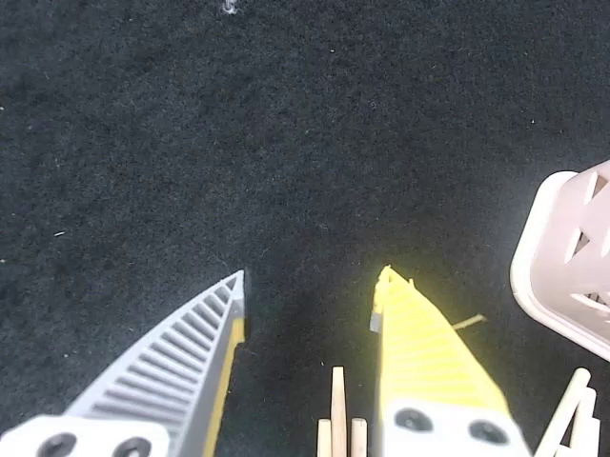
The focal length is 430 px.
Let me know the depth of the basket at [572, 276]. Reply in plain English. Roughly 161 millimetres.
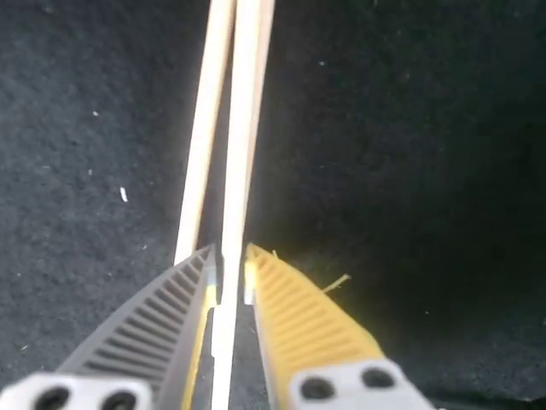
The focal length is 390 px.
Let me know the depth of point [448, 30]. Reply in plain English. Roughly 100 millimetres.
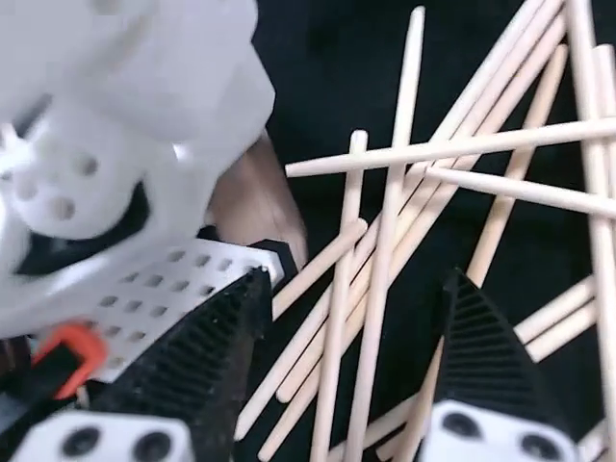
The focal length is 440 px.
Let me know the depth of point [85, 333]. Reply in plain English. Roughly 145 millimetres.
